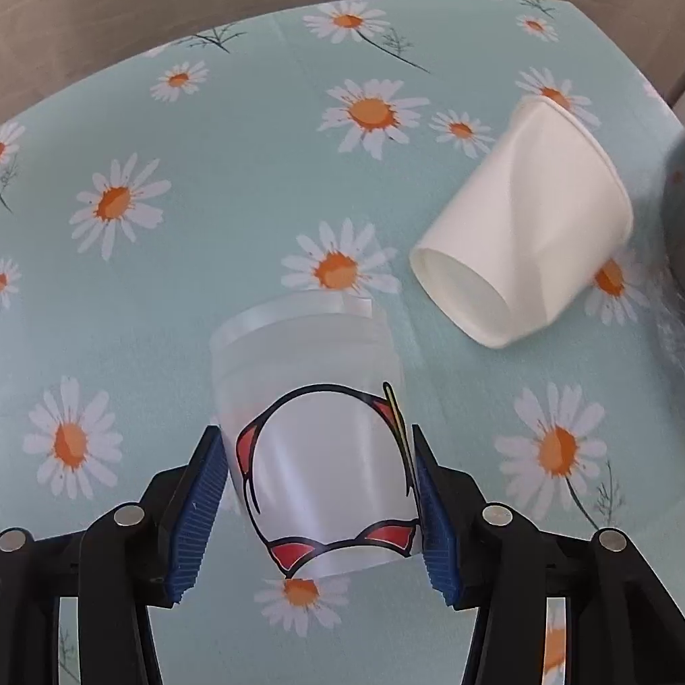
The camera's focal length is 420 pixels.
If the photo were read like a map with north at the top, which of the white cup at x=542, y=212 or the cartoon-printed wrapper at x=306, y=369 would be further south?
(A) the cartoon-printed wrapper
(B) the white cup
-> (A)
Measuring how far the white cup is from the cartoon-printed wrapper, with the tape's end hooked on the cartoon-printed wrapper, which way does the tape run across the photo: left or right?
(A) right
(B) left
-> (A)
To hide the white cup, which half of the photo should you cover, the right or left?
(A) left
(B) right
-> (B)
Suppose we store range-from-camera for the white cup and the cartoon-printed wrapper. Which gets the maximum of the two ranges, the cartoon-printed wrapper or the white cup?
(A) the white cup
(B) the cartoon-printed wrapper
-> (A)
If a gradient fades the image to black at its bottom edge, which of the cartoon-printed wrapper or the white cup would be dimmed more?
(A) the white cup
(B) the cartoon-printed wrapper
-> (B)
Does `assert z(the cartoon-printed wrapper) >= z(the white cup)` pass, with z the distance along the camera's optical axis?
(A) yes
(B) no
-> (B)
